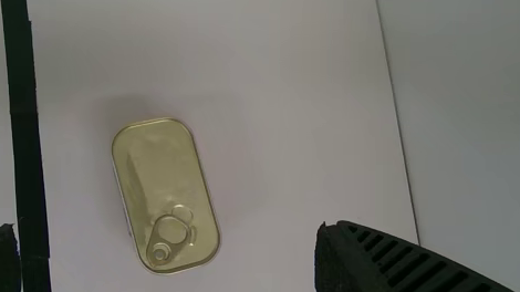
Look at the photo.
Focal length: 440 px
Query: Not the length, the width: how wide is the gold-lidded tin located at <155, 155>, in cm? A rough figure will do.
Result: 5 centimetres
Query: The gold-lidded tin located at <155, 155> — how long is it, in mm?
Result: 100 millimetres
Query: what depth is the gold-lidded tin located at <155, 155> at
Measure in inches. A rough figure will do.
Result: 11 inches
